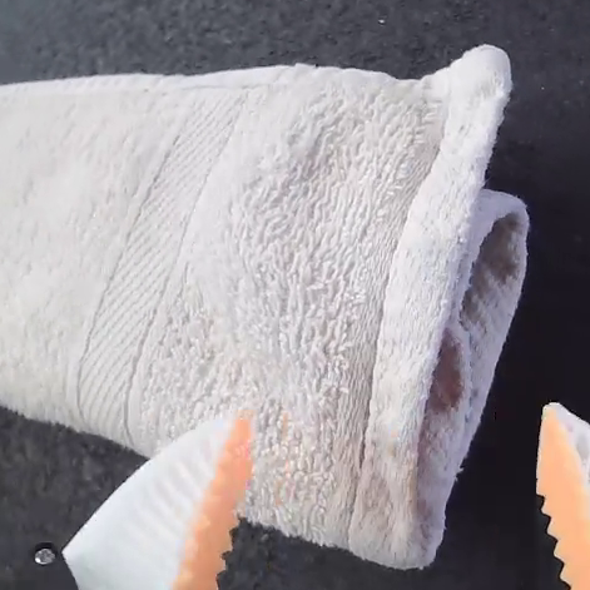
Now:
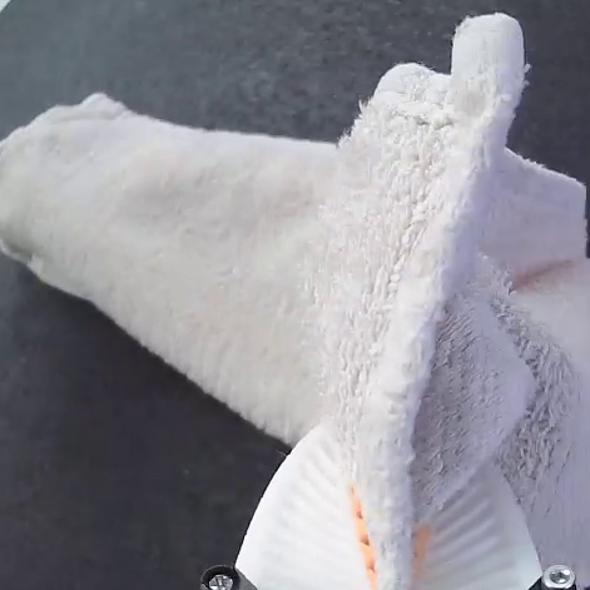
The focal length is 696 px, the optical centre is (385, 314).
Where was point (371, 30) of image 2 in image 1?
out of view
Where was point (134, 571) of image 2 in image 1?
out of view
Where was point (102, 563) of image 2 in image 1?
out of view
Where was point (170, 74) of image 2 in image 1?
out of view
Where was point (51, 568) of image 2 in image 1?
out of view
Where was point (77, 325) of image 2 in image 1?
out of view
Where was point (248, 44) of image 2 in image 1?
out of view
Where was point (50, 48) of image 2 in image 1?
out of view
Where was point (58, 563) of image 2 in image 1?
out of view
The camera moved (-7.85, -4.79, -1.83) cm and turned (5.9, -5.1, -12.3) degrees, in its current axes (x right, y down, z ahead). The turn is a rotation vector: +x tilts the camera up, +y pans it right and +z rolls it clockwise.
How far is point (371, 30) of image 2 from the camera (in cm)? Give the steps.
Match in image 1: out of view, so can't triangulate
Estimated depth: about 29.7 cm
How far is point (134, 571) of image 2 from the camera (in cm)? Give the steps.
Match in image 1: out of view, so can't triangulate
Estimated depth: about 22.9 cm
